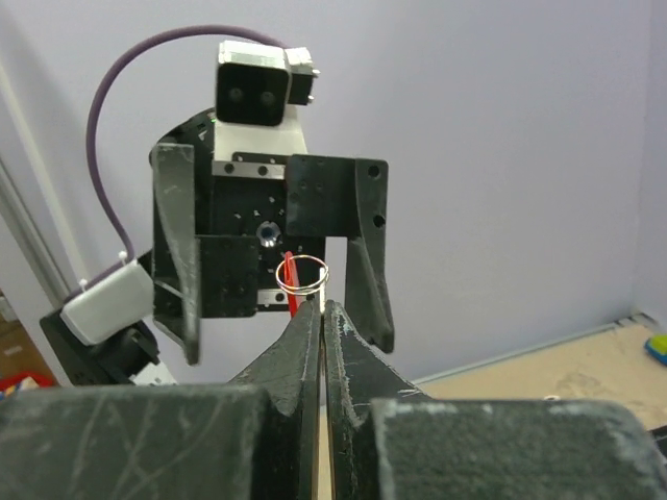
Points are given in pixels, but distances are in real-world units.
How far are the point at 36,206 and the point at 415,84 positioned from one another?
64.0 centimetres

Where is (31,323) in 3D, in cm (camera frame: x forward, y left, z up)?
(94.9, 64.6, -15.7)

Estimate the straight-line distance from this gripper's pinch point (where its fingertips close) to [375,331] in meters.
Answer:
0.085

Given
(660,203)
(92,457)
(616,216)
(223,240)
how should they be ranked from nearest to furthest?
(92,457) → (223,240) → (660,203) → (616,216)

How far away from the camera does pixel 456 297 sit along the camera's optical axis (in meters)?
0.882

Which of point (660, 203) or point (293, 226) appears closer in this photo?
point (293, 226)

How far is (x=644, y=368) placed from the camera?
78.3 centimetres

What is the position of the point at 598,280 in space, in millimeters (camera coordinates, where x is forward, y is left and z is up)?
(909, -532, -62)

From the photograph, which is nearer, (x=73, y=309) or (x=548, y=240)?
(x=73, y=309)

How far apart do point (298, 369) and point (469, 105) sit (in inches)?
29.53

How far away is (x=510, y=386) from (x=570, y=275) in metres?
0.259

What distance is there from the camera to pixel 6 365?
112.4cm

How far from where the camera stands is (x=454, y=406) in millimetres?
33

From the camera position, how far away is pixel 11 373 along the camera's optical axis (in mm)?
1135

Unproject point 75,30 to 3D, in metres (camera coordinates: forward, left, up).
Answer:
(0.676, 0.390, 0.332)

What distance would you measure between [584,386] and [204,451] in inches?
35.12

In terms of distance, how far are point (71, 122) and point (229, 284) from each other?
631mm

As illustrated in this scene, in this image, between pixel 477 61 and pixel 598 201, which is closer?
pixel 477 61

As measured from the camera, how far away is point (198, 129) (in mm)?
308

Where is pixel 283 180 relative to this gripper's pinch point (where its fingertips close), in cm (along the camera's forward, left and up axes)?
(13.4, 2.7, 7.1)

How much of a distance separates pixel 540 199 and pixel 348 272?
2.197 ft

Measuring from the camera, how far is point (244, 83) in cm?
26.0

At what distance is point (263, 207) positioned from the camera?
28.2 cm

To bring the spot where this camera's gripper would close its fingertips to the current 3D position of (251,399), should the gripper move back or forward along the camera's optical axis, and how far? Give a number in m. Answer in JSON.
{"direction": "back", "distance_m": 0.113}

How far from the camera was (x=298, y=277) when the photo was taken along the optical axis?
0.292 m

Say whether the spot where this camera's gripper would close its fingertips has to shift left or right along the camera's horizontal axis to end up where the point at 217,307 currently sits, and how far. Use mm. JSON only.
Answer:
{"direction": "left", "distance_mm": 65}

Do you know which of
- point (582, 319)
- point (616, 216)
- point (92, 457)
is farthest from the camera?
point (582, 319)
